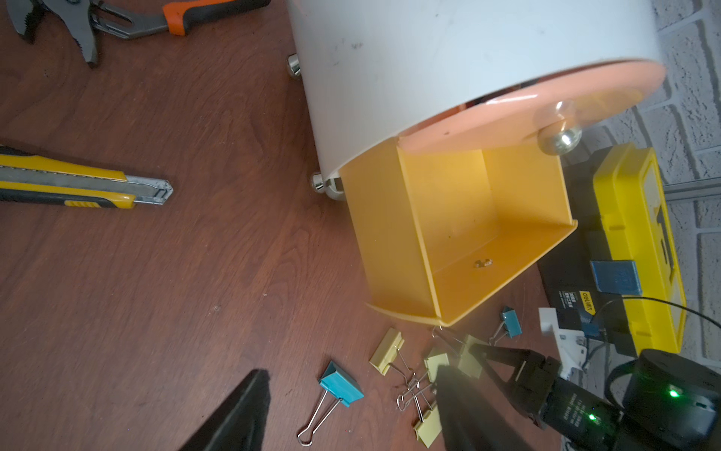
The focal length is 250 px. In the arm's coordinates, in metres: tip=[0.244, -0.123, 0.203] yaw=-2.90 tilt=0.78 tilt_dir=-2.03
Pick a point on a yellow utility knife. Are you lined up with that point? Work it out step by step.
Yellow utility knife: pixel (79, 187)
Spot straight below the gripper: (253, 301)
Gap right in the picture ≈ -0.129 m
Gap up in the picture ≈ 0.091 m
Picture right, in the arm's axes = (cos(yaw), sin(yaw)) = (cos(-2.90), sin(-2.90)) = (-0.971, -0.239)
Picture up, in the arm's axes = (-sin(yaw), cos(yaw)) = (0.239, -0.971)
Move = gap right × picture right + gap up × picture up = -0.129 × (-0.971, -0.239) + 0.091 × (0.239, -0.971) = (0.147, -0.058) m
New position = tip + move = (0.244, -0.123) + (0.147, -0.058) = (0.391, -0.181) m
Distance to move = √(0.147² + (-0.058)²) = 0.158 m
Lined up (within 0.02 m)? 0.158 ≥ 0.02, so no
